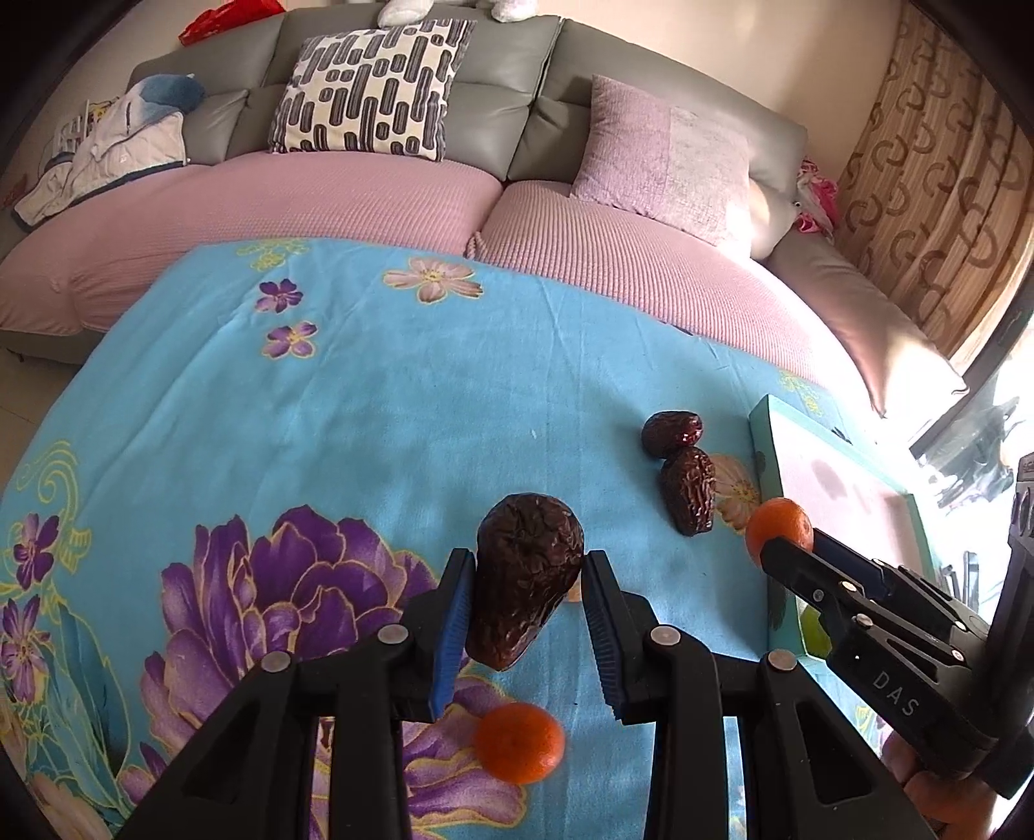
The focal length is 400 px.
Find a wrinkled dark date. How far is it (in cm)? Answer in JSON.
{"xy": [529, 537], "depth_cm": 10.7}
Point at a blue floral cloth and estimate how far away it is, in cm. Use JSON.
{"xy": [271, 459], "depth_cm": 18.2}
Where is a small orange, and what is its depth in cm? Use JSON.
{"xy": [518, 742], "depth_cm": 12.0}
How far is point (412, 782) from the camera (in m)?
0.12
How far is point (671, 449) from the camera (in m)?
0.25
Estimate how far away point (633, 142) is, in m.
0.57
